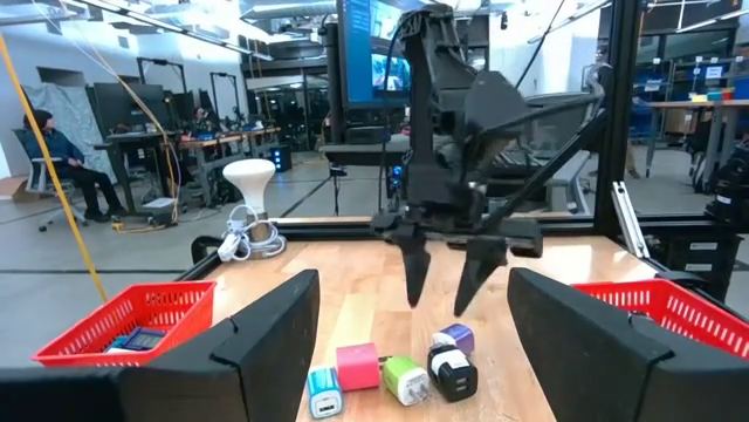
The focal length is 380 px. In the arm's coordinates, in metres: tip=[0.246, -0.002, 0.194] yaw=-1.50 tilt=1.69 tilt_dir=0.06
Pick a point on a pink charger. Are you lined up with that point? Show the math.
Pink charger: pixel (357, 358)
Where the gripper would land, going straight down: below the image
Gap right in the image ≈ -0.038 m
Gap up in the image ≈ 0.225 m
Image right, in the arm's axes = (cos(yaw), sin(yaw)) = (cos(-1.50), sin(-1.50)) = (0.071, -0.997)
Image up, in the arm's axes = (-sin(yaw), cos(yaw)) = (0.997, 0.071)
Move = gap right × image right + gap up × image up = -0.038 × (0.071, -0.997) + 0.225 × (0.997, 0.071) = (0.222, 0.054) m
Target = tip + move = (0.246, -0.002) + (0.222, 0.054) = (0.468, 0.052) m
Length of the move = √(0.222² + 0.054²) = 0.228 m
Lined up (within 0.02 m)? 0.228 ≥ 0.02, so no
